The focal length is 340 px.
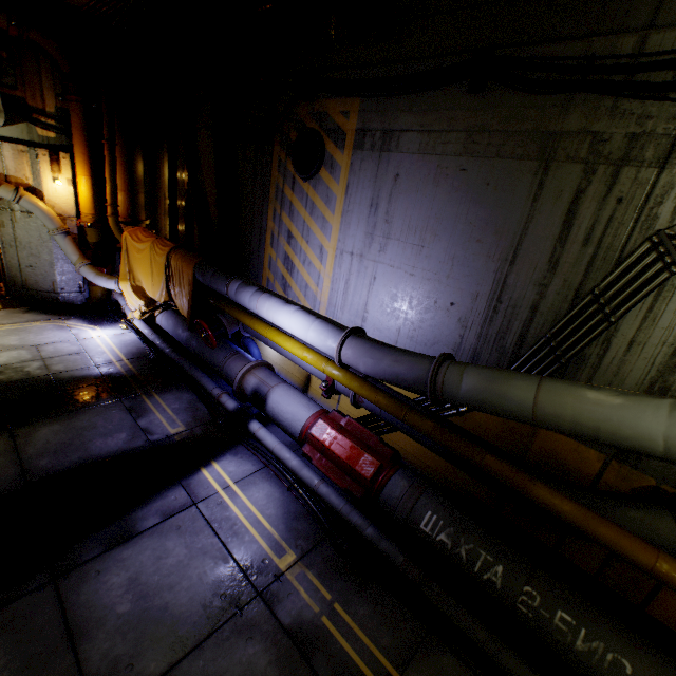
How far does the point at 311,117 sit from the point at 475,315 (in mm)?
4475

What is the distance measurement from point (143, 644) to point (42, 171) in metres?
10.4

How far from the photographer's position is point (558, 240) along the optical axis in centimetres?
382

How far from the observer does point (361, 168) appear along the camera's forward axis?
17.8 ft

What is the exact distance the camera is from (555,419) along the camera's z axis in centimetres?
306

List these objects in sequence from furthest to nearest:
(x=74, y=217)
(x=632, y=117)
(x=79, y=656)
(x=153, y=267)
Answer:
(x=74, y=217), (x=153, y=267), (x=632, y=117), (x=79, y=656)

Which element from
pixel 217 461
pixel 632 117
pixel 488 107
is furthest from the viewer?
pixel 217 461

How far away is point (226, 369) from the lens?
22.8 feet

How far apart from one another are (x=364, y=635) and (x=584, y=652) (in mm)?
2085

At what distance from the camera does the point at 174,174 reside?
9.41 metres

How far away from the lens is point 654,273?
328 cm

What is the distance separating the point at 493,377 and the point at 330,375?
2415 mm

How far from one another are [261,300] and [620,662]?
5983 millimetres

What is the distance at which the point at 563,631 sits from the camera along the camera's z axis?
10.9 feet

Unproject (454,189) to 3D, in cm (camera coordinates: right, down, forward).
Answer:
(155, -197, 449)

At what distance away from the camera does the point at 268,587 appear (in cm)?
380

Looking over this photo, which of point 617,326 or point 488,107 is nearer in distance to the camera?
point 617,326

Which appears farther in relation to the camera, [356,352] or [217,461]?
[217,461]

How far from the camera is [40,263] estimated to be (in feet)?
30.3

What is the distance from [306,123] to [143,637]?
7.37 meters

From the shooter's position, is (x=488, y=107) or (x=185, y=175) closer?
(x=488, y=107)

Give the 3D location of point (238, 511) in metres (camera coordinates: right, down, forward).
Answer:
(-1.36, 2.37, 4.61)

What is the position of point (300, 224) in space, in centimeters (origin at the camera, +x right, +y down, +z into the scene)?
(-73, -221, 657)
